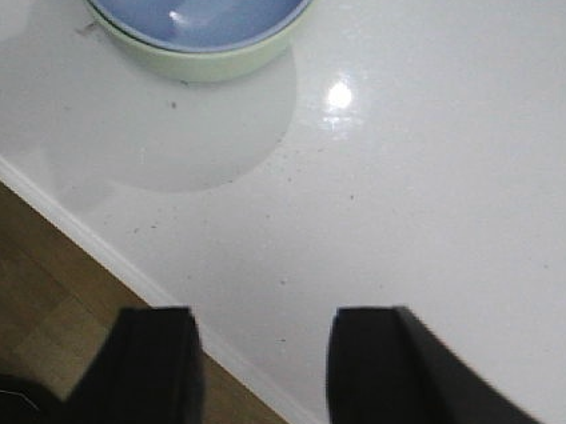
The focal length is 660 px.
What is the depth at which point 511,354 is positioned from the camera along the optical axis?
1.092 ft

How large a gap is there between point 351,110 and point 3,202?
3.202 ft

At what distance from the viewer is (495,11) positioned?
414 mm

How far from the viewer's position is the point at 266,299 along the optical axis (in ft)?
1.09

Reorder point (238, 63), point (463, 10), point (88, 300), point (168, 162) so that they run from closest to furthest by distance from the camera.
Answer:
1. point (238, 63)
2. point (168, 162)
3. point (463, 10)
4. point (88, 300)

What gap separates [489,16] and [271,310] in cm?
23.1

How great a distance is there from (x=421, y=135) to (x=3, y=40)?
251 mm

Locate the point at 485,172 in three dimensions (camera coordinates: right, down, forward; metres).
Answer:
(0.111, -0.022, 0.370)

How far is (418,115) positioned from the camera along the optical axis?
38.1 cm

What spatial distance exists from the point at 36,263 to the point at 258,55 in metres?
0.93

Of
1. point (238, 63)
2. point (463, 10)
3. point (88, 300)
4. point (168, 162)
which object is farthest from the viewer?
point (88, 300)

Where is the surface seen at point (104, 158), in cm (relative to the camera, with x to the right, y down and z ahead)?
(-9.8, -3.0, 35.6)

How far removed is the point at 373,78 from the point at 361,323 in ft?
0.99

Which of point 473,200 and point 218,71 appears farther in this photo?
point 473,200

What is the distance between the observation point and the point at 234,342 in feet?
1.06

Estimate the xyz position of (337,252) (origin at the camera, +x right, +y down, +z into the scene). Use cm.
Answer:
(2.8, 2.1, 34.6)

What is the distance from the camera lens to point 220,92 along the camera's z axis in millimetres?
377

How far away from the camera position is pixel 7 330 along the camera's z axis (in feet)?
3.61

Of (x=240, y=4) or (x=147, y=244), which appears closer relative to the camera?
(x=147, y=244)

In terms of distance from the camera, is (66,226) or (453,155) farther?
(453,155)

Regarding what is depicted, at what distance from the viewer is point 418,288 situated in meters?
0.34

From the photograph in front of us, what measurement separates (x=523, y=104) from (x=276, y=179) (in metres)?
0.15

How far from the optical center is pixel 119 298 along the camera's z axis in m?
1.13
